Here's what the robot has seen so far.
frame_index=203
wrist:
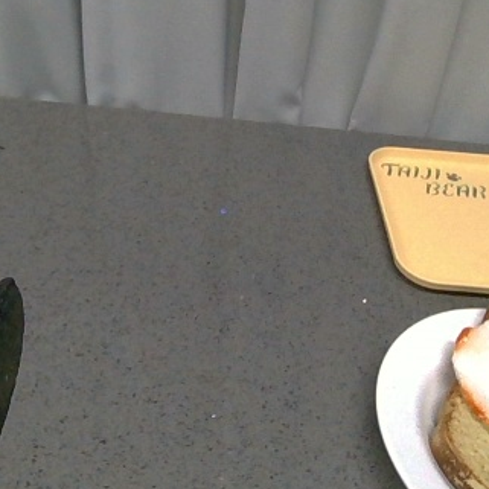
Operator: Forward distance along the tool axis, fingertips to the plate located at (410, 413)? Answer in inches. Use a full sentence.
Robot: The approach-axis offset between the TCP and the plate located at (410, 413) is 7.0 inches.
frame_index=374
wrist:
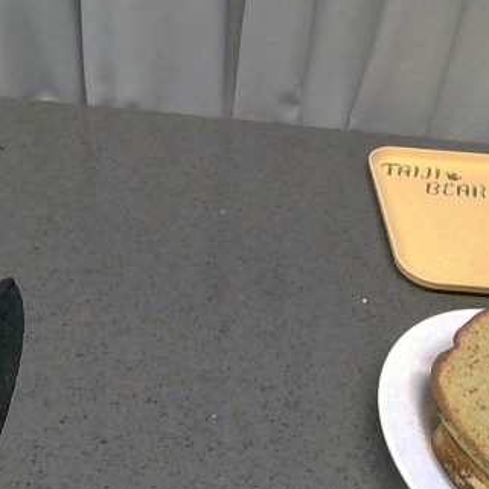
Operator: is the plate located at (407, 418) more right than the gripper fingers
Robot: Yes
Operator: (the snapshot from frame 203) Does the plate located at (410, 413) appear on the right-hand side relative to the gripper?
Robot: Yes
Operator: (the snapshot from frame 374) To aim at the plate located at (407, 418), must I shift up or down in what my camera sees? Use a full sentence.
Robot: Aiming the end effector at the plate located at (407, 418) requires, in the camera image, a move down.
